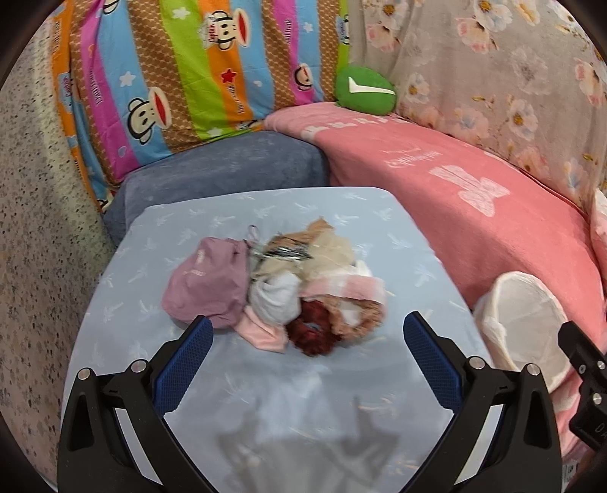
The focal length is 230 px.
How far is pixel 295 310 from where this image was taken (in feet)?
0.837

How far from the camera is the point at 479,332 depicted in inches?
10.85

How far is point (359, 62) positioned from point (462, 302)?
4.448ft

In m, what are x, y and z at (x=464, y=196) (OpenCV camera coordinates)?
(0.373, -0.124, 0.463)

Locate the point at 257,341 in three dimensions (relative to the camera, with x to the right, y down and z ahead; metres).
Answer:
(-0.063, 0.116, 0.269)

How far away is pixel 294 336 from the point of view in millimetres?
264

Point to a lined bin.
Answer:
(527, 322)

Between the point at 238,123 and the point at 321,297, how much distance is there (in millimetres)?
960

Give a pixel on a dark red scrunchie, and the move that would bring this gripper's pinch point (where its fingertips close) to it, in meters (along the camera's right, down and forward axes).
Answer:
[313,334], offset (0.006, 0.066, 0.130)

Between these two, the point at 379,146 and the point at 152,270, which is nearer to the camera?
the point at 152,270

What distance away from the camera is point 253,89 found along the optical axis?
0.828m

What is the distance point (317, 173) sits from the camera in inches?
33.03

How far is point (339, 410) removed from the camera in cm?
21.2

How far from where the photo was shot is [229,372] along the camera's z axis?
0.242 m

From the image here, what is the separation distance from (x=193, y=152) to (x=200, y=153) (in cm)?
4.6

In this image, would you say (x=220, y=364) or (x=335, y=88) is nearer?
(x=220, y=364)

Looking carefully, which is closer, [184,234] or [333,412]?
[333,412]

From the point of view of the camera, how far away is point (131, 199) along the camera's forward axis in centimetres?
56.8

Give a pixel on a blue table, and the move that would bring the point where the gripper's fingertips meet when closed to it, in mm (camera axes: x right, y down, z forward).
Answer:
(266,398), offset (-48, 136, 91)

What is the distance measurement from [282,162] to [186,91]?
497 mm
